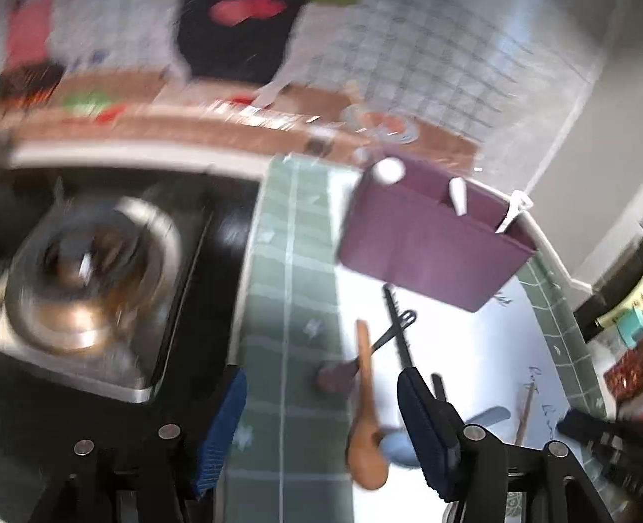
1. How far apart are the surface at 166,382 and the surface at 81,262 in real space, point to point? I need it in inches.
Approx. 4.6 in.
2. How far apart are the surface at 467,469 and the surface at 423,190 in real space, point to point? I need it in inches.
Approx. 11.3 in.
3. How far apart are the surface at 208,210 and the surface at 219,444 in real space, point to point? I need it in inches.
Approx. 10.8 in.
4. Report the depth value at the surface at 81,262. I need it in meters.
Approx. 0.187 m.
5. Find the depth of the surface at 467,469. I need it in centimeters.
Approx. 5.9 cm.
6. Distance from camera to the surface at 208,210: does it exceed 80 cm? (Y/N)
N.
